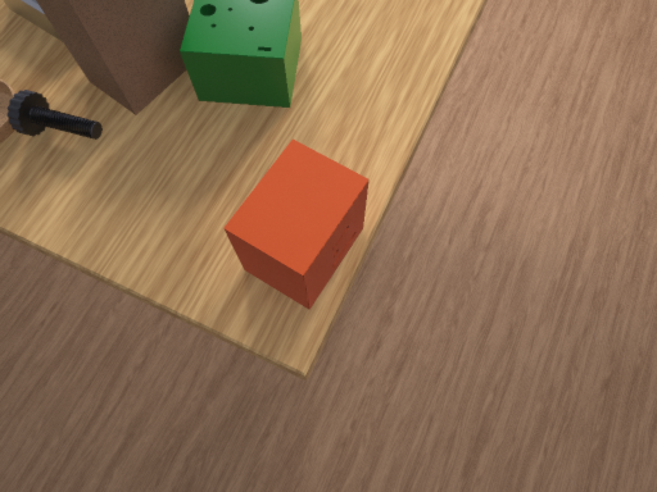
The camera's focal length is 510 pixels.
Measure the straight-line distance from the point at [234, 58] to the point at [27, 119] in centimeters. roughly 19.0 centimeters
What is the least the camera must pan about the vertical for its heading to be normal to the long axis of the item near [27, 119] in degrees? roughly 17 degrees
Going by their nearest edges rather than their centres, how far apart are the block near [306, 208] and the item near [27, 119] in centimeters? roughly 17.4 centimeters
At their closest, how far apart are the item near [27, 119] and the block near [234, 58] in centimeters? roughly 8.6 centimeters
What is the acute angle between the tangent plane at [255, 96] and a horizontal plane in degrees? roughly 90 degrees
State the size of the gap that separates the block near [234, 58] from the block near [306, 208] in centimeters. roughly 9.0 centimeters
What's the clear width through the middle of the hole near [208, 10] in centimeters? roughly 1.4 centimeters
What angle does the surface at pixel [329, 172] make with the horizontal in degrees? roughly 0 degrees
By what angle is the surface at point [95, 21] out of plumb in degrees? roughly 0 degrees
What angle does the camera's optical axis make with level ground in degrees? roughly 67 degrees
